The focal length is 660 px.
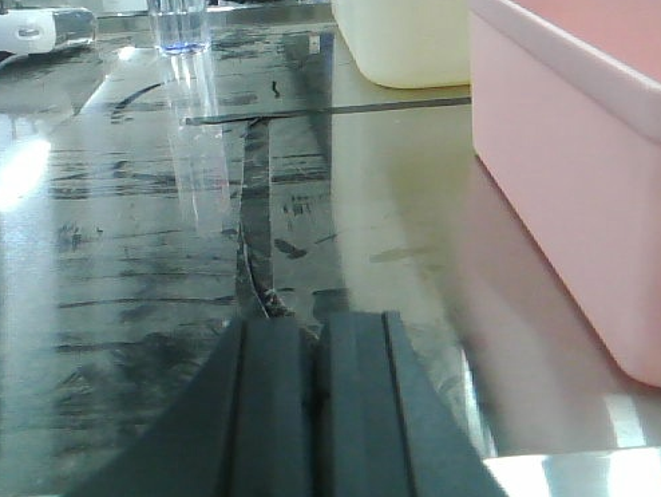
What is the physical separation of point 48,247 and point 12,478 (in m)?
0.150

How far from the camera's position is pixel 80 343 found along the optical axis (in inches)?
10.04

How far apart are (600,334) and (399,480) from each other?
19.1 centimetres

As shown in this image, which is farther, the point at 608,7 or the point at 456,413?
the point at 608,7

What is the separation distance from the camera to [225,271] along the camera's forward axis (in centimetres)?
29.8

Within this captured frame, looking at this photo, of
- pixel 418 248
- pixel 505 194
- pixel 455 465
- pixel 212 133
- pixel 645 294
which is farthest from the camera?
pixel 212 133

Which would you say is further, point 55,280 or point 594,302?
point 55,280

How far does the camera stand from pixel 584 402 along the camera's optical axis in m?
0.219

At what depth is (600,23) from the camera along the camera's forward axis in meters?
0.377

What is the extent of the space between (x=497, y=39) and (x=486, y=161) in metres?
0.077

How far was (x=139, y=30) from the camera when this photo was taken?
79.7 centimetres

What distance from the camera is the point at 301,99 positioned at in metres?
0.522

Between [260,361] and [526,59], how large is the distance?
0.742 feet

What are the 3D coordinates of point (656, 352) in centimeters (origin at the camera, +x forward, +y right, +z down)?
(21.3, 10.2, 3.2)

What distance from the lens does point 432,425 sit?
85 millimetres

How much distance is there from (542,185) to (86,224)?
228 mm

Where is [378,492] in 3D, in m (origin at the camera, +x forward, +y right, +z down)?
(0.074, 0.005, 0.026)

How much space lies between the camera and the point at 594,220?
0.231 meters

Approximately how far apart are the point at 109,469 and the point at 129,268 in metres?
0.241

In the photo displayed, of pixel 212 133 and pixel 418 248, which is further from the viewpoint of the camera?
pixel 212 133

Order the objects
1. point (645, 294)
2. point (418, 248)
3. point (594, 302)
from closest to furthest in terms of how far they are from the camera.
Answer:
point (645, 294), point (594, 302), point (418, 248)

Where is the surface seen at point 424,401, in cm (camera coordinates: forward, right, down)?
(8.9, 1.2, 2.0)

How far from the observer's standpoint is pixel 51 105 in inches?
21.09
